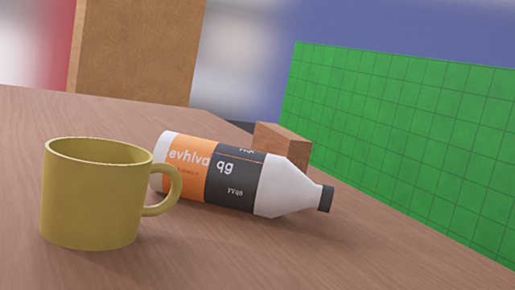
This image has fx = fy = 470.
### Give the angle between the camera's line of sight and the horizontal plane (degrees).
11

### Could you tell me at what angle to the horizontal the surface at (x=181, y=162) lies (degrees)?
69

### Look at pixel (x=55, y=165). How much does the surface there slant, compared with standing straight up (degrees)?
1

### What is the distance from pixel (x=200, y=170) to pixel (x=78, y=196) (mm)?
163

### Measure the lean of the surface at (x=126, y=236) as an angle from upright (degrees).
4

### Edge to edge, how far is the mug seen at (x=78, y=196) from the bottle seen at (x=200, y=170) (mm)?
63

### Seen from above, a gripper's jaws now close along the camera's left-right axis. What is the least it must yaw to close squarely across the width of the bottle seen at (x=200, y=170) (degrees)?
84

